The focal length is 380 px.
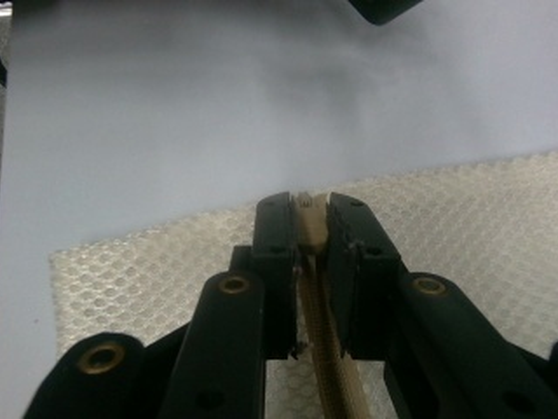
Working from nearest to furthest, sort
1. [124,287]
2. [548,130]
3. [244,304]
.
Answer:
1. [244,304]
2. [124,287]
3. [548,130]

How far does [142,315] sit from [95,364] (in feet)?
0.206

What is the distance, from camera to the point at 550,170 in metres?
0.133

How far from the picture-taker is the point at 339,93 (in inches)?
5.89

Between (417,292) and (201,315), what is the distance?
3.7 centimetres

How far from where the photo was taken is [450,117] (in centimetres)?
14.6

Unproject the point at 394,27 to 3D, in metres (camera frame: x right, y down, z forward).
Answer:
(0.049, -0.078, 0.162)

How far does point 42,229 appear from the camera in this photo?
0.424 feet

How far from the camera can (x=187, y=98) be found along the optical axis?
0.148 meters

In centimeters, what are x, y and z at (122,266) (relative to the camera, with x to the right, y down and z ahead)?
(-4.9, 1.8, 11.8)

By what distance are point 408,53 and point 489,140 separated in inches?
1.89

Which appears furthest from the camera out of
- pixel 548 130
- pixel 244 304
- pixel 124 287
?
pixel 548 130

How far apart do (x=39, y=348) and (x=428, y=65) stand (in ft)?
0.570

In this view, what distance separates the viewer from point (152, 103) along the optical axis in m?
0.147

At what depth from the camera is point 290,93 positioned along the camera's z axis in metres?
0.149

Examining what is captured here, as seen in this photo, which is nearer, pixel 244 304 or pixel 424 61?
pixel 244 304

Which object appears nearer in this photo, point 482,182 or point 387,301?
point 387,301

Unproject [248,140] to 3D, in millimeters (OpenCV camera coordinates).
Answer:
(-12, -26, 142)

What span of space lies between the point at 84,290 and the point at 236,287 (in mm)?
71

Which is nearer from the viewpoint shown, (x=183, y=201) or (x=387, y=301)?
(x=387, y=301)

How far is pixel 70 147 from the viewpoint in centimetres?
14.1

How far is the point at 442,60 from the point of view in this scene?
0.156 m

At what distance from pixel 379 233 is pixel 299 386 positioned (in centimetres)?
4.5
